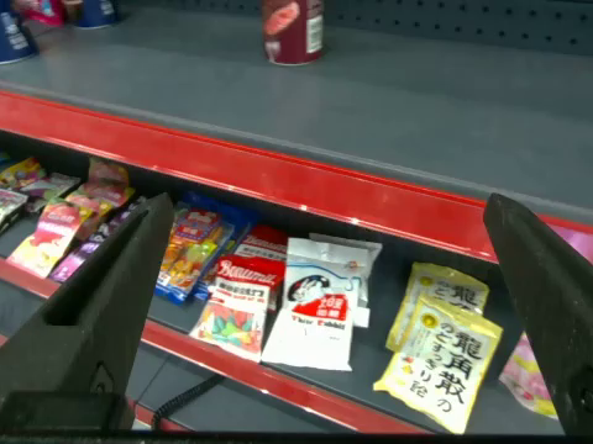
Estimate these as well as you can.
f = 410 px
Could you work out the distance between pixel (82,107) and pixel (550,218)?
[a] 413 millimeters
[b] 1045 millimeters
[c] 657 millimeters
[a] 413 millimeters
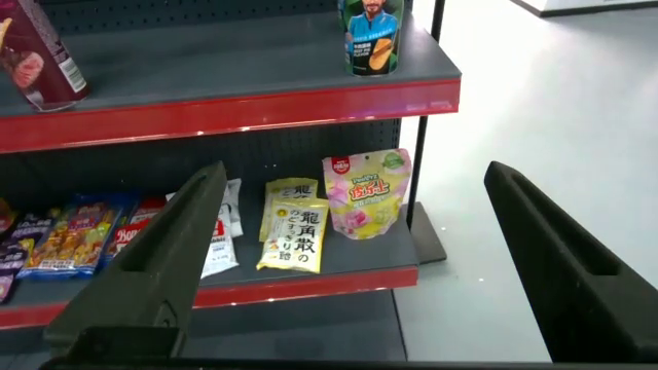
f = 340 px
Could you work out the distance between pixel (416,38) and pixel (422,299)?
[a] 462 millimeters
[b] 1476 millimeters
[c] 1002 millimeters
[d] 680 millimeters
[c] 1002 millimeters
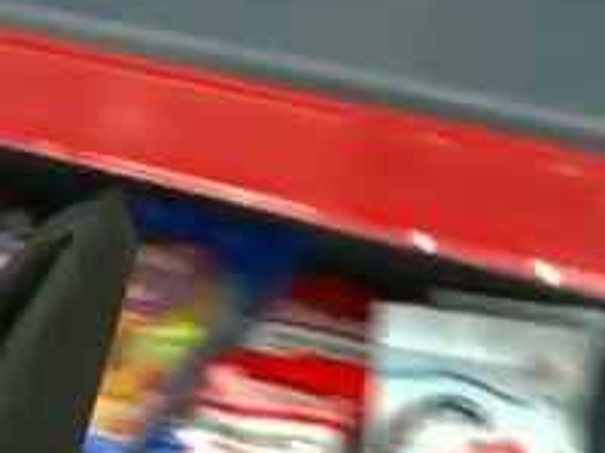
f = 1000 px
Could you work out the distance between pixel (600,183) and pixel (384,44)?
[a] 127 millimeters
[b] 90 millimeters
[b] 90 millimeters
